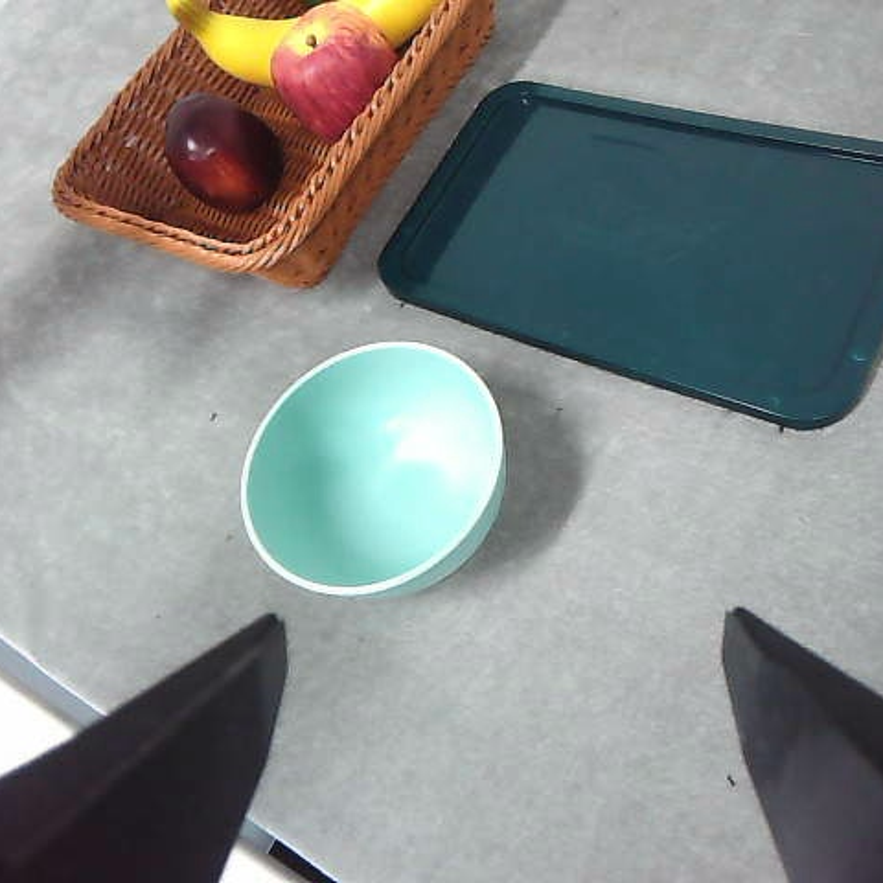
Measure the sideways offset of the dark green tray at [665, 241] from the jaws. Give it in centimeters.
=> Right by 8.4 cm.
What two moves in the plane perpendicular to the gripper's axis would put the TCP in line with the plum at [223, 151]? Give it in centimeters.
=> Left by 16.3 cm; up by 5.3 cm.
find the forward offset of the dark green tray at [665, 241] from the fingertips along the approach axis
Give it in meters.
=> About 0.337 m.
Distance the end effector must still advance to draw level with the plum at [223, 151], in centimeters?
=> About 40.8 cm.
